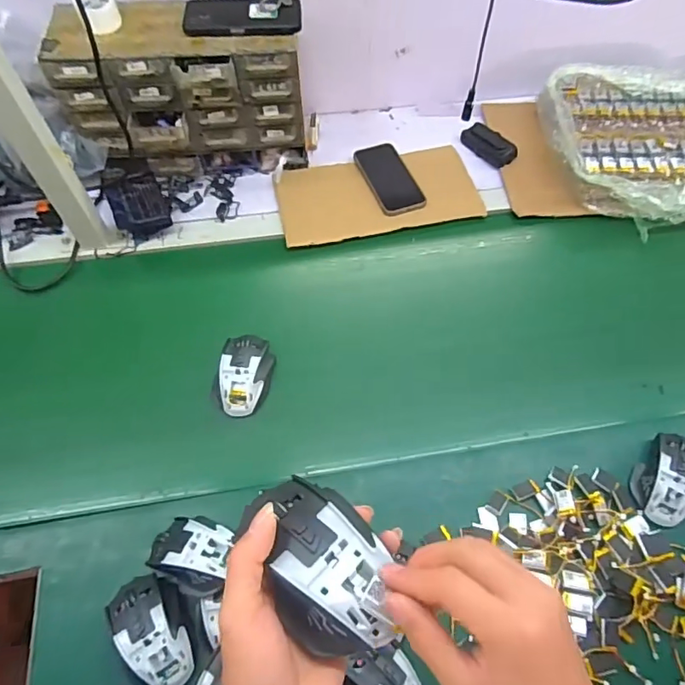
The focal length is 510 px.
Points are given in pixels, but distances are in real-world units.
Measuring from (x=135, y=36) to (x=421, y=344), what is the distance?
613mm

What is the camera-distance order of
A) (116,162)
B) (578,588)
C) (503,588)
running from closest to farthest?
(503,588)
(578,588)
(116,162)

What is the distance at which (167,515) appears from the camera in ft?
2.035

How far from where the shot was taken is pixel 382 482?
24.66 inches

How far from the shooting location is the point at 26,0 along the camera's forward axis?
763mm

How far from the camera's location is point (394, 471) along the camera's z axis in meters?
0.635

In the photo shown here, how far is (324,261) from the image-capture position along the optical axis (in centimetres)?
83.1

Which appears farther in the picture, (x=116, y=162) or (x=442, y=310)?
(x=116, y=162)

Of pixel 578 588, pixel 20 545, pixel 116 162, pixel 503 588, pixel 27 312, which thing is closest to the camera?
pixel 503 588

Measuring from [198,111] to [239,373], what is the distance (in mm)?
418

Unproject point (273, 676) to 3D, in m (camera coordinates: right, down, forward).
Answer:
(-0.036, 0.177, 0.266)

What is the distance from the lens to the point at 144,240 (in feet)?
2.727

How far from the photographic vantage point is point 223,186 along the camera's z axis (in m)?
0.899

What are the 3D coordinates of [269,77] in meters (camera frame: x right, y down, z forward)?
(-0.104, -0.385, 0.756)

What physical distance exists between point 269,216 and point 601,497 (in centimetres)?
64.9

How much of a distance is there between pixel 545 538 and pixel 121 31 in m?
0.888

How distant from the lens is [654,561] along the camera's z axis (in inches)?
22.24

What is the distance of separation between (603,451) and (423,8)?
2.502ft

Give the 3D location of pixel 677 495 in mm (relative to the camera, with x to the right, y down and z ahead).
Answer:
(412, 188, 596)

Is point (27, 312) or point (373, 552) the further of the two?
point (27, 312)

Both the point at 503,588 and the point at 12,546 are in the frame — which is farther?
the point at 12,546

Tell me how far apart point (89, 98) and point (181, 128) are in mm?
131

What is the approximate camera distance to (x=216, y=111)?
2.598 ft
